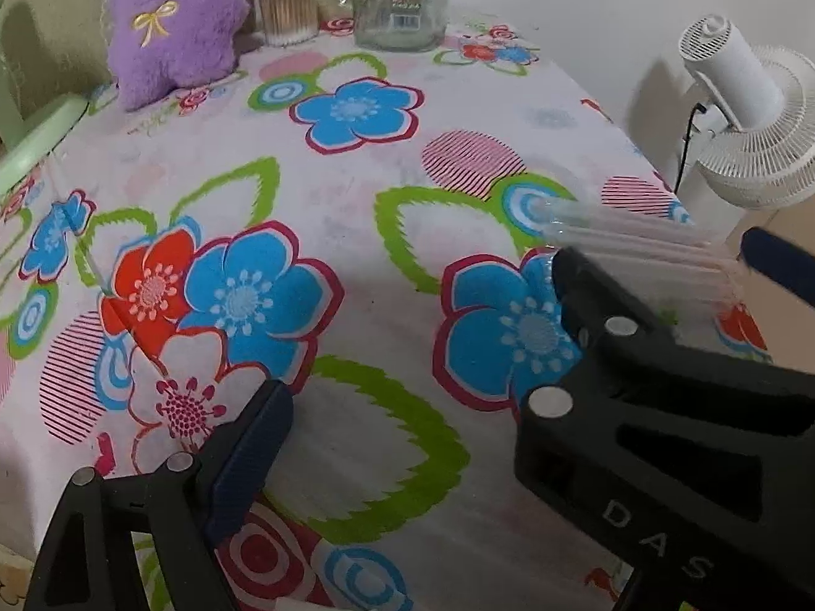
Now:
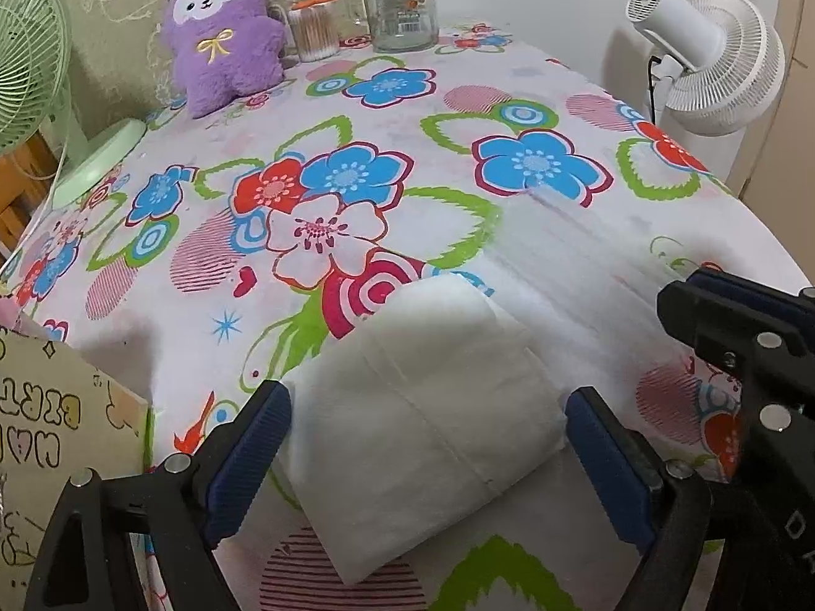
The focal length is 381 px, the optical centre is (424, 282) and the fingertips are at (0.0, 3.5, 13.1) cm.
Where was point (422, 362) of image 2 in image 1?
out of view
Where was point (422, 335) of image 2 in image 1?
out of view
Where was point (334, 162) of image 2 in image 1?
[233, 261]
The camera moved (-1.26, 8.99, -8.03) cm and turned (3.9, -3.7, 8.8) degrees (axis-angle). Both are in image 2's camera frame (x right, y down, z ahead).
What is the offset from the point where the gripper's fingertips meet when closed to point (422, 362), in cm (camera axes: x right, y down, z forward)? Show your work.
Same point in image 1: out of view, so can't triangulate
Depth ≈ 11.8 cm
Right of the camera = (x − centre x) × depth ÷ focal length = (422 − 424) × 11.8 ÷ 381 = -0.1 cm
Down from the camera = (y − centre y) × depth ÷ focal length = (362 − 282) × 11.8 ÷ 381 = 2.5 cm
From the fingertips = (right, down, depth) − fingertips = (-0.1, 2.5, 11.8) − (0.0, 3.5, 13.1) = (-0.1, -1.0, -1.3) cm
Between the fingers? maybe
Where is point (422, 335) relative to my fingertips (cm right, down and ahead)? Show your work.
Same point in image 1: out of view, so can't triangulate
Depth ≈ 12.3 cm
Right of the camera = (x − centre x) × depth ÷ focal length = (422 − 424) × 12.3 ÷ 381 = -0.1 cm
Down from the camera = (y − centre y) × depth ÷ focal length = (335 − 282) × 12.3 ÷ 381 = 1.7 cm
From the fingertips = (right, down, depth) − fingertips = (-0.1, 1.7, 12.3) − (0.0, 3.5, 13.1) = (-0.1, -1.8, -0.8) cm
Between the fingers? no
